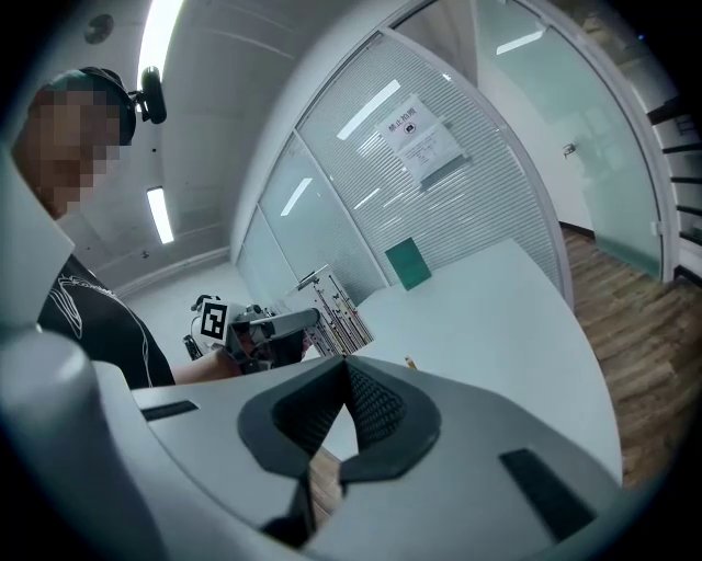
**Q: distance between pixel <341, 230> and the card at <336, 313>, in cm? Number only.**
121.2

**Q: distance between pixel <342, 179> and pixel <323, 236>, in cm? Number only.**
55.8

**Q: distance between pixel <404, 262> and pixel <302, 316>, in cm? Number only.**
75.8

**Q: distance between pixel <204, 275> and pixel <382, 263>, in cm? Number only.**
411.9

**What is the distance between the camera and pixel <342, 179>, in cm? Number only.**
118.0

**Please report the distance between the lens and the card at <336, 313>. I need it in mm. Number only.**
255

